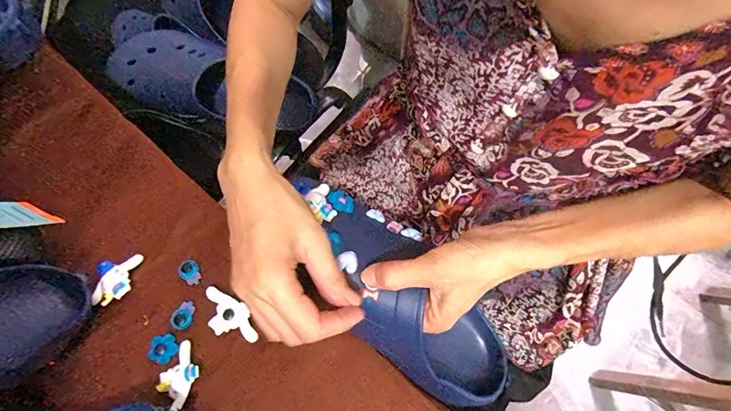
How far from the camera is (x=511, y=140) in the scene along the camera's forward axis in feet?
1.009

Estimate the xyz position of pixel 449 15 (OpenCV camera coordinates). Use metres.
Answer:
(0.061, -0.137, 0.284)

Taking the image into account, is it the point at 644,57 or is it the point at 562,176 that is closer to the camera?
the point at 644,57

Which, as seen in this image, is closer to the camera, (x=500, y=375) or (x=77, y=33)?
(x=500, y=375)

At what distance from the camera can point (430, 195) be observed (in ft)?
1.448

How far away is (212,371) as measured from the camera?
1.174ft

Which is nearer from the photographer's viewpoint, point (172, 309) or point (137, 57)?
point (172, 309)

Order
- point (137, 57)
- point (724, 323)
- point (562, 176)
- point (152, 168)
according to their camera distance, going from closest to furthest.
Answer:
1. point (562, 176)
2. point (152, 168)
3. point (137, 57)
4. point (724, 323)

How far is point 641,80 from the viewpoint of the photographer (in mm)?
213

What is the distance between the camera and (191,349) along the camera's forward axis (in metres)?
0.362

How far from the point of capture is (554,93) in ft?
0.854

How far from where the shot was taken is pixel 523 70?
26.6cm

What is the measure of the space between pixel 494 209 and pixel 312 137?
372 millimetres

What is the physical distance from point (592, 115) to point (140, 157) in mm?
442

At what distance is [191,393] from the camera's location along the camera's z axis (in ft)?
1.140

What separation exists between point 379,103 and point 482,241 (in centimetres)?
27.0

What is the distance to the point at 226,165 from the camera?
0.274 metres

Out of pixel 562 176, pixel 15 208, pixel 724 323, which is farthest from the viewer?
pixel 724 323

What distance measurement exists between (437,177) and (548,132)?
16.7 centimetres

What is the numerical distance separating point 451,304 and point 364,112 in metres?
0.312

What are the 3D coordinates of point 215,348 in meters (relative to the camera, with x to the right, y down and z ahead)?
(-0.140, 0.133, 0.366)

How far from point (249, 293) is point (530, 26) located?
23.8cm

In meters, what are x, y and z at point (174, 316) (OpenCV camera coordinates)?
(-0.179, 0.104, 0.368)
